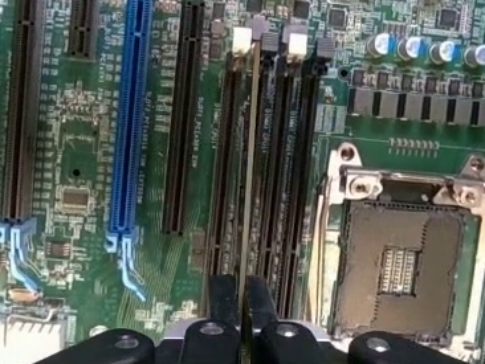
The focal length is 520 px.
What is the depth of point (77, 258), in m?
0.208
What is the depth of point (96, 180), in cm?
20.6
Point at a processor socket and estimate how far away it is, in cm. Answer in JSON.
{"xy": [410, 245], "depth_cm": 21.6}
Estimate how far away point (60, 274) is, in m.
0.208
